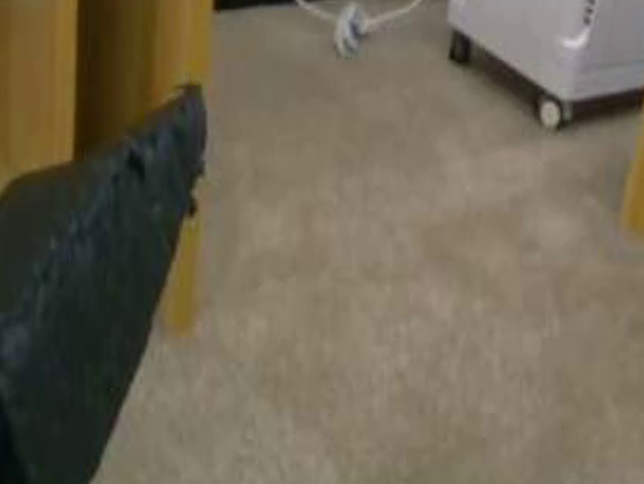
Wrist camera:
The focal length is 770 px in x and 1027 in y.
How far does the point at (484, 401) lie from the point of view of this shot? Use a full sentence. The depth of the point at (484, 401) is 79 cm.
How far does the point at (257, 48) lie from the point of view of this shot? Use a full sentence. The depth of the point at (257, 48) is 140 cm.
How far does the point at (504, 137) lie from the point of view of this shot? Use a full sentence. The depth of the point at (504, 137) is 128 cm.
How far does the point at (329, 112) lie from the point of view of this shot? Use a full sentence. The depth of the point at (329, 112) is 125 cm.
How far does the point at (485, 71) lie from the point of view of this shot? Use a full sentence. The depth of the point at (485, 71) is 150 cm.
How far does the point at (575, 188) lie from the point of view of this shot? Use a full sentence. The depth of the point at (575, 188) is 118 cm.
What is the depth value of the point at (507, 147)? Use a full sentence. The depth of the point at (507, 147) is 125 cm.
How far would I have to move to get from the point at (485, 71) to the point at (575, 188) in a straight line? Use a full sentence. The 3D distance between the point at (485, 71) and the point at (575, 188) comes to 39 cm.
